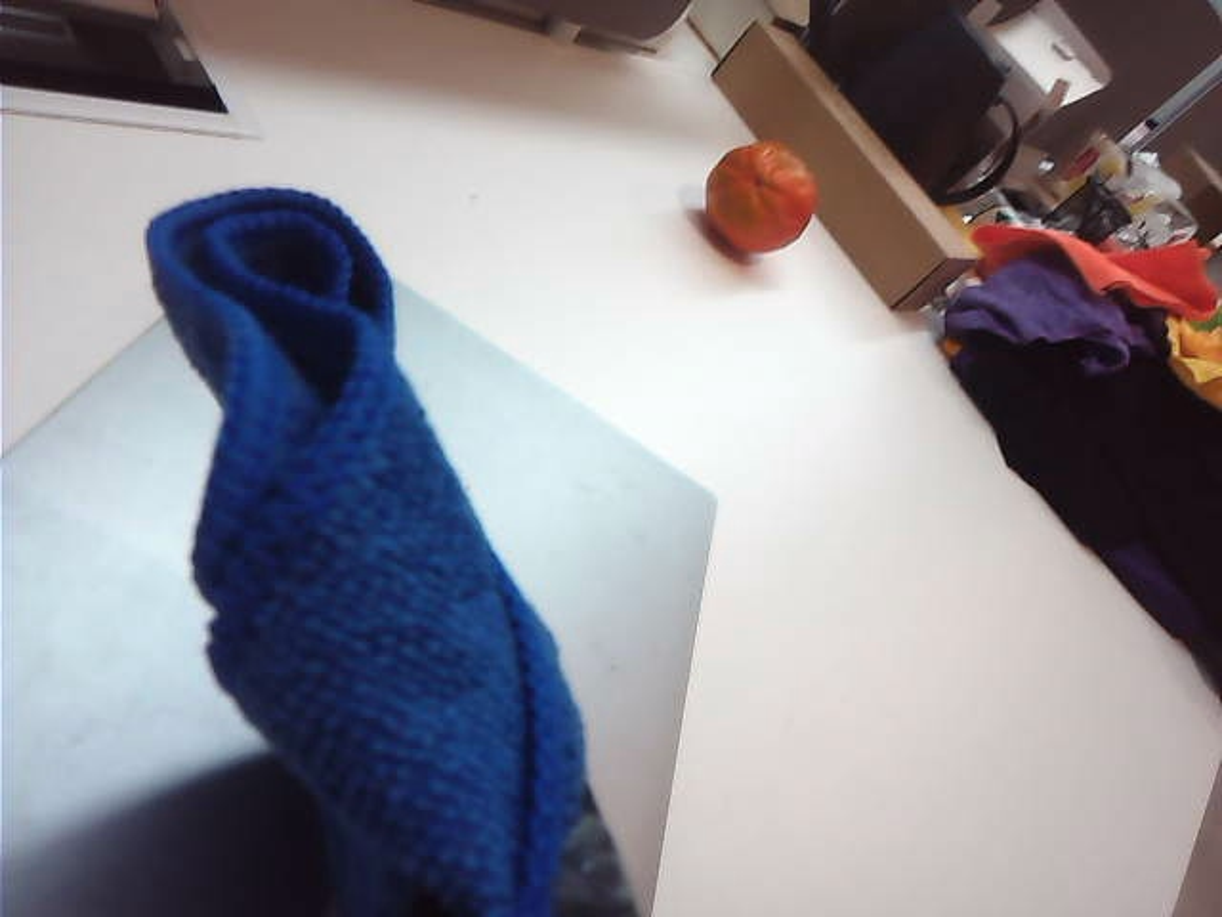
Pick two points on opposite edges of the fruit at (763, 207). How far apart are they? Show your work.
True span ≈ 7.8 cm
Endpoints: (718, 161), (796, 240)
Apparent span = sqrt((796 - 718)^2 + (240 - 161)^2) = 111 px
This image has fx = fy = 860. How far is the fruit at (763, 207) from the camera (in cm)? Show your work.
Depth = focal length * true span / apparent span = 860 * 7.8 / 111 = 60.4 cm
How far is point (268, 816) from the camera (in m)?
0.224
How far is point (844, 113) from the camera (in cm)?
80.0
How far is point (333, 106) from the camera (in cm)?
46.2
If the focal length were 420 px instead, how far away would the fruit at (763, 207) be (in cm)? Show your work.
Depth = focal length * true span / apparent span = 420 * 7.8 / 111 = 29.5 cm
